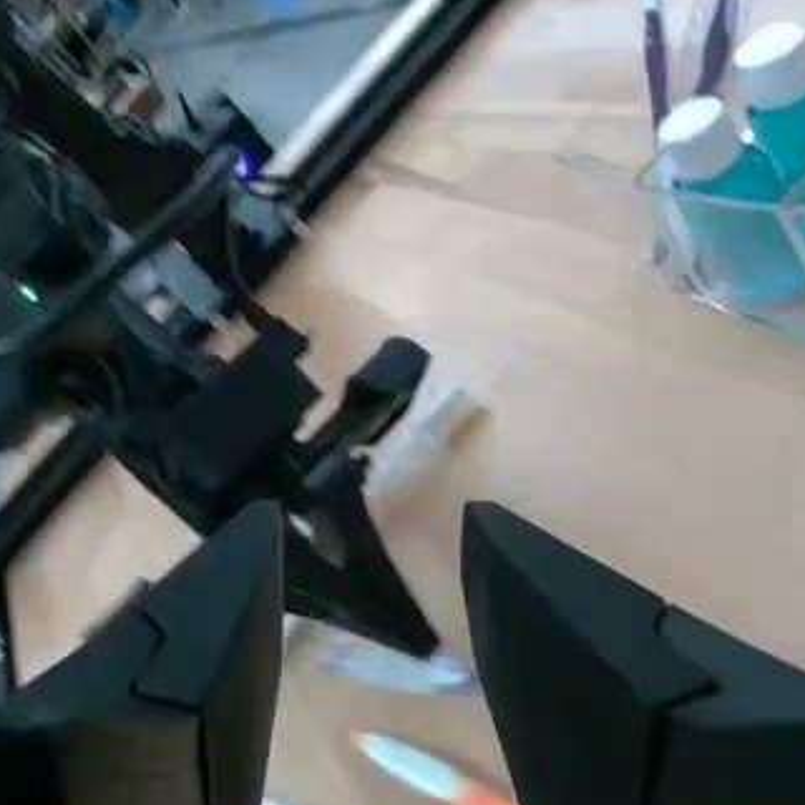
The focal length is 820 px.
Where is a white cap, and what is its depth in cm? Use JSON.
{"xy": [776, 69], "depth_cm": 28.6}
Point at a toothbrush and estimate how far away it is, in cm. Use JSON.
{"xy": [428, 778], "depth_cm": 31.8}
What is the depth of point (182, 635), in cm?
6.8
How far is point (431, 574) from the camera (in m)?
0.382
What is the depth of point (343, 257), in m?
0.637
